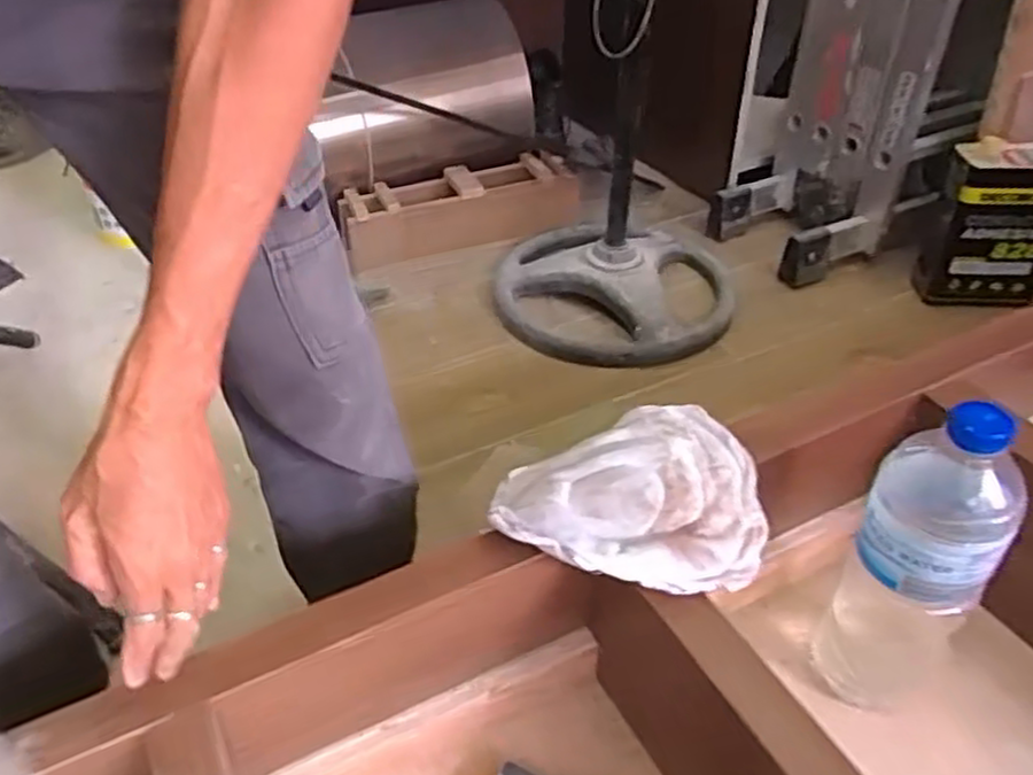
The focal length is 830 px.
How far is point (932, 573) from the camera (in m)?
0.51
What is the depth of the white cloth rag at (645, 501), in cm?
56.8
